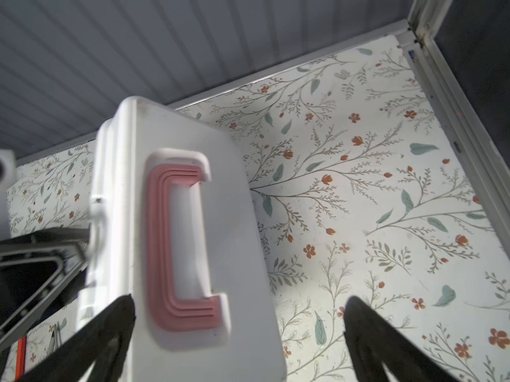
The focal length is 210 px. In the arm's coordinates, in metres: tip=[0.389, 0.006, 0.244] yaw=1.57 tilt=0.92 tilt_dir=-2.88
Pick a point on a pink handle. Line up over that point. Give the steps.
Pink handle: pixel (158, 245)
Going straight down, the gripper lands at: (290, 292)
Offset right in the picture ≈ -0.069 m
Offset up in the picture ≈ 0.034 m
Picture right, in the arm's axes = (cos(yaw), sin(yaw)) = (cos(1.57), sin(1.57)) = (0.001, 1.000)
Picture up, in the arm's axes = (-sin(yaw), cos(yaw)) = (-1.000, 0.001)
Move = offset right × picture right + offset up × picture up = -0.069 × (0.001, 1.000) + 0.034 × (-1.000, 0.001) = (-0.034, -0.069) m
Goal = tip + move = (0.389, 0.006) + (-0.034, -0.069) = (0.355, -0.063) m
Distance to move = √((-0.034)² + (-0.069)²) = 0.077 m
Lined up to begin with (within 0.02 m)? 0.077 ≥ 0.02, so no
